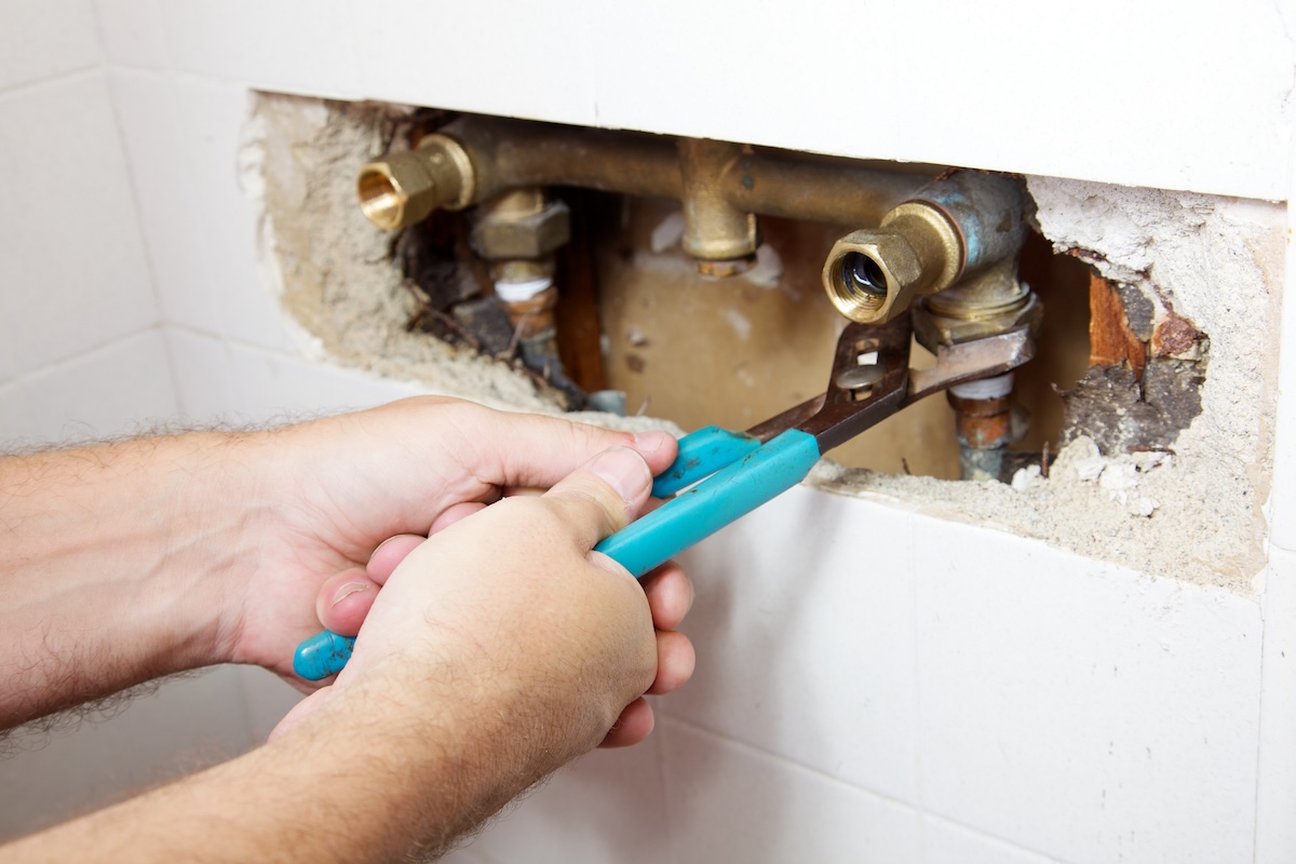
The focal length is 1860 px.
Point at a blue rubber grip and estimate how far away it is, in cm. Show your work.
Position in the image: (666, 520)
Opposite edges: (297, 671), (818, 446)
Apparent size = √((818 − 297)² + (671 − 446)²) = 568 px
True size ≈ 14.9 cm
Depth = focal length × true size ÷ apparent size = 1860 × 14.9 ÷ 568 = 48.8 cm
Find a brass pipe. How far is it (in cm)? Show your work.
Position in the image: (618, 171)
Opposite edges: (362, 167), (921, 183)
Apparent size = √((921 − 362)² + (183 − 167)²) = 559 px
True size ≈ 18.3 cm
Depth = focal length × true size ÷ apparent size = 1860 × 18.3 ÷ 559 = 60.9 cm
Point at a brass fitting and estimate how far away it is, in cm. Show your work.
Position in the image: (927, 246)
Opposite edges: (828, 298), (1023, 194)
Apparent size = √((1023 − 828)² + (298 − 194)²) = 221 px
True size ≈ 6.0 cm
Depth = focal length × true size ÷ apparent size = 1860 × 6.0 ÷ 221 = 50.5 cm
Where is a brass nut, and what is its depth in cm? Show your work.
Position in the image: (974, 326)
Opposite edges: (914, 332), (1042, 316)
Apparent size = √((1042 − 914)² + (332 − 316)²) = 129 px
True size ≈ 3.8 cm
Depth = focal length × true size ÷ apparent size = 1860 × 3.8 ÷ 129 = 54.8 cm
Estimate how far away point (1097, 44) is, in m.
0.449
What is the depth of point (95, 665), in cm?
54.9
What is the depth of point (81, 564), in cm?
55.0
